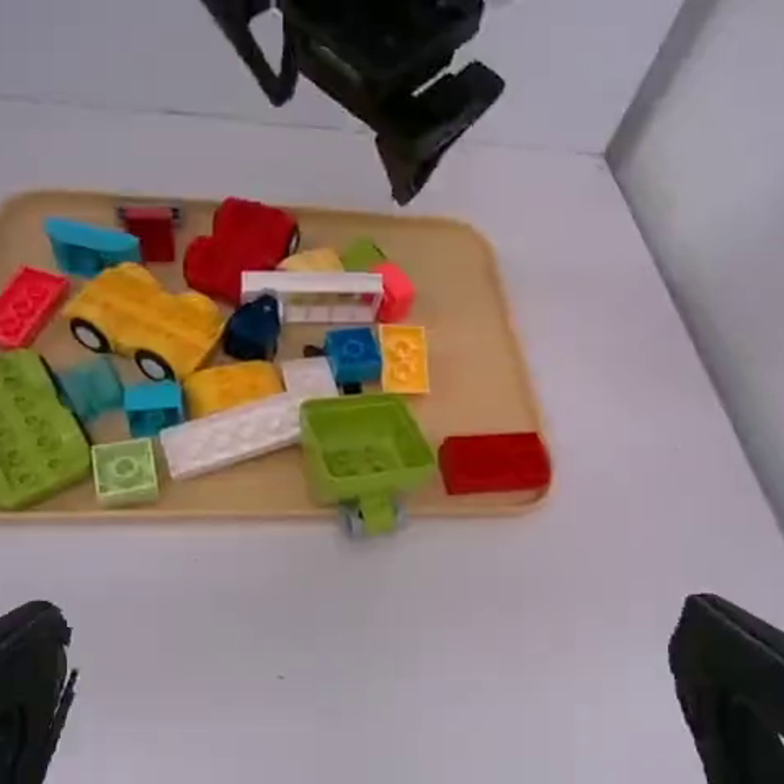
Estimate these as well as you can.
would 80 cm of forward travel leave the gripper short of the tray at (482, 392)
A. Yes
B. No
B
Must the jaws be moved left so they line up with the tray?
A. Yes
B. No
B
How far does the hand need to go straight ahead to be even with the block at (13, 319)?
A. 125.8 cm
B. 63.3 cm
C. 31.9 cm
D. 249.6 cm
C
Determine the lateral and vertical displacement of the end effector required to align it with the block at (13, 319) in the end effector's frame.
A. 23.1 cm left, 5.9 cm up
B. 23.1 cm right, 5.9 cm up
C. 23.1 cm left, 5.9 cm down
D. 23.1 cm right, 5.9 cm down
C
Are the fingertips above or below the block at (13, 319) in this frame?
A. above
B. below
B
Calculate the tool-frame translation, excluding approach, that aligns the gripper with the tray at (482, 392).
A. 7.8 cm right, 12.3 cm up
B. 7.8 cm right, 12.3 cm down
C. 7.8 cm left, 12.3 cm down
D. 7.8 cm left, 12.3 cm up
B
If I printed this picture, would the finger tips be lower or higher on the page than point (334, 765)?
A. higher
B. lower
A
